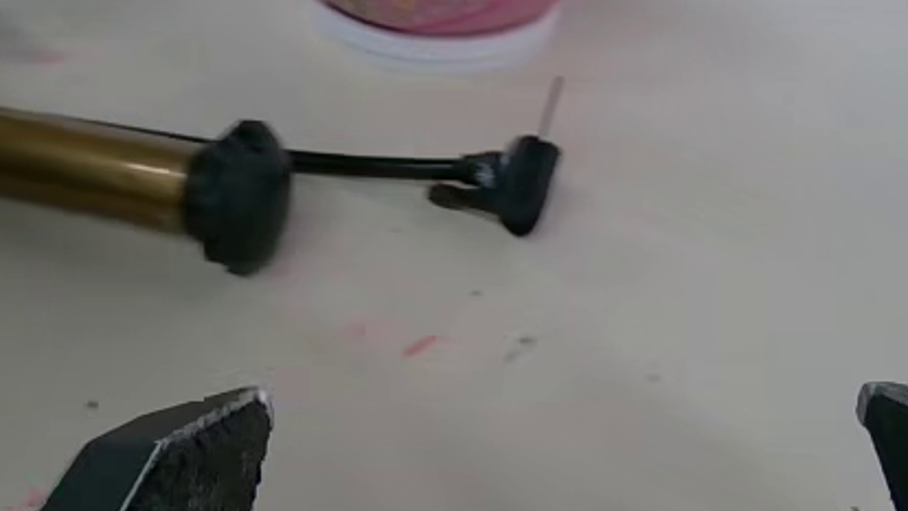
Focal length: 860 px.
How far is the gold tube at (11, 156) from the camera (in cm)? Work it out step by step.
Actual span ≈ 2.5 cm
Edges: (4, 193), (20, 113)
Span in the image = √((20 − 4)² + (193 − 113)²) = 82 px
Distance = focal length × actual span / span in the image = 860 × 2.5 / 82 = 26.2 cm
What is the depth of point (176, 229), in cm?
25.3
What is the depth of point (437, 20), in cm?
34.0
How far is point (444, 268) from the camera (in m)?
0.267
